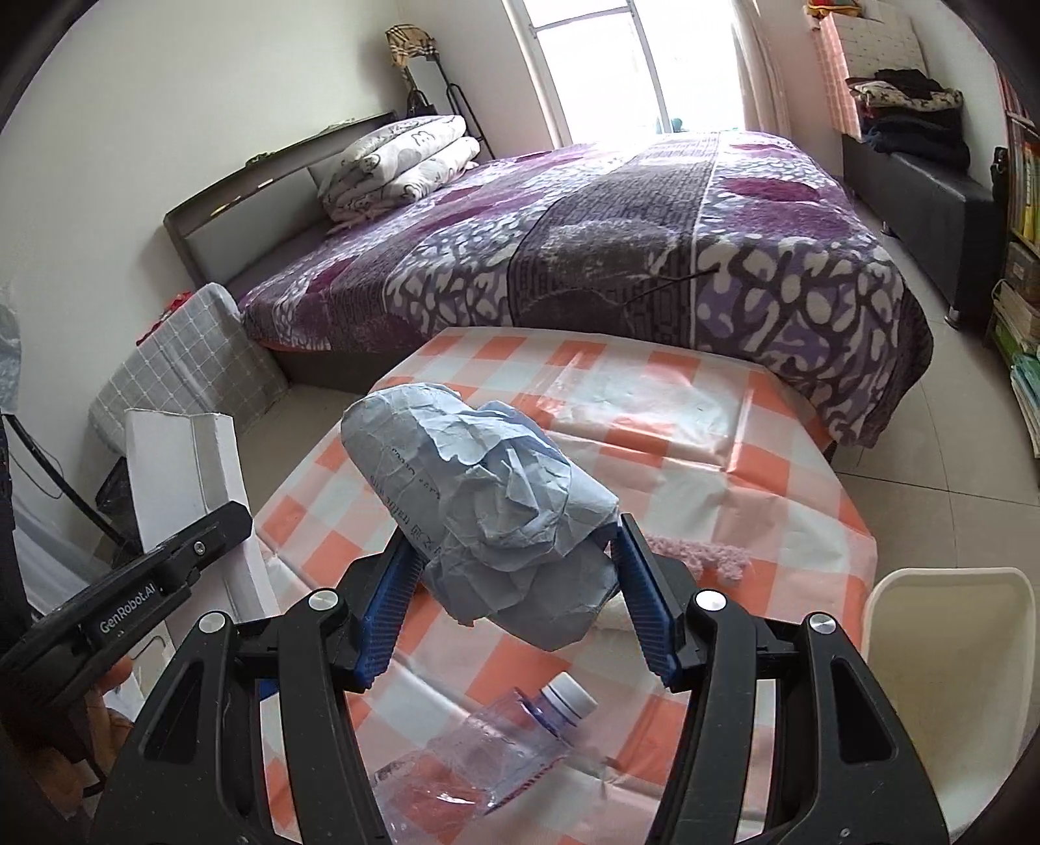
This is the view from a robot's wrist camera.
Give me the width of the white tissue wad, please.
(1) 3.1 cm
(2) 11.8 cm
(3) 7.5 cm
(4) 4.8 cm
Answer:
4
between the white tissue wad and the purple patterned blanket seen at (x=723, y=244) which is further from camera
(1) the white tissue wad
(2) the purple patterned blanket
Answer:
2
